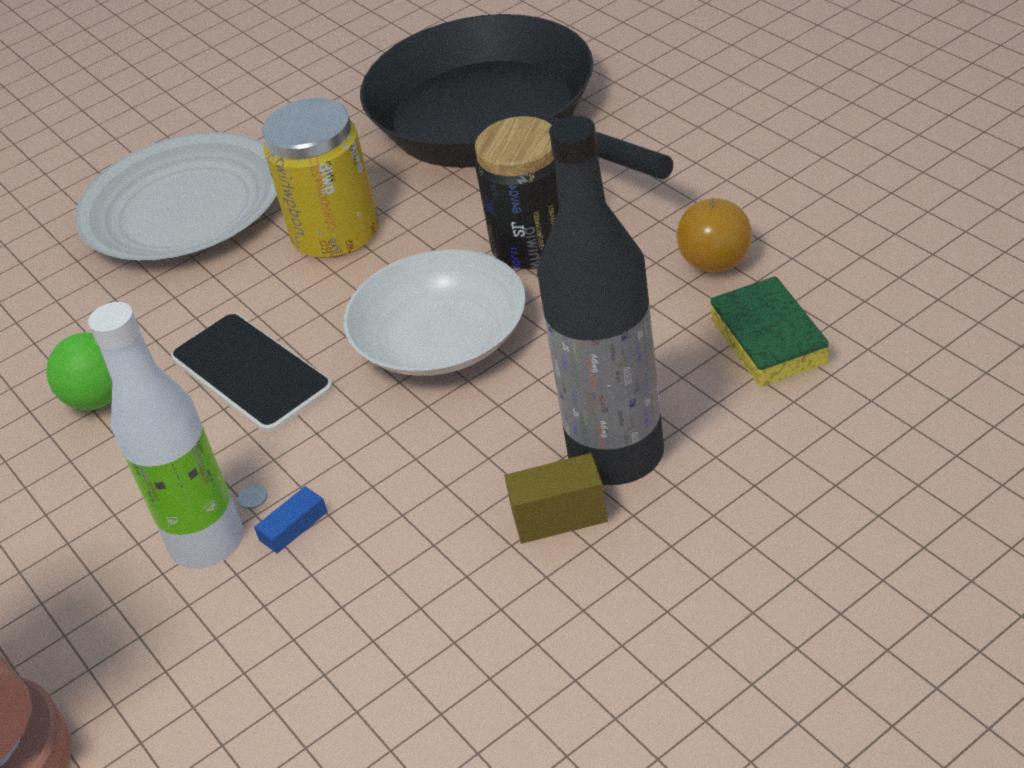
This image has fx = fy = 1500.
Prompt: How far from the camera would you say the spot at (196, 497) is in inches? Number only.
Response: 43

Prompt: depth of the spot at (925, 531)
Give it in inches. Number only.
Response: 42

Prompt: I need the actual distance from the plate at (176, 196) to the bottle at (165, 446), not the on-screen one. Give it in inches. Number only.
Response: 20

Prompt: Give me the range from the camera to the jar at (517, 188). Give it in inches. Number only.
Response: 51

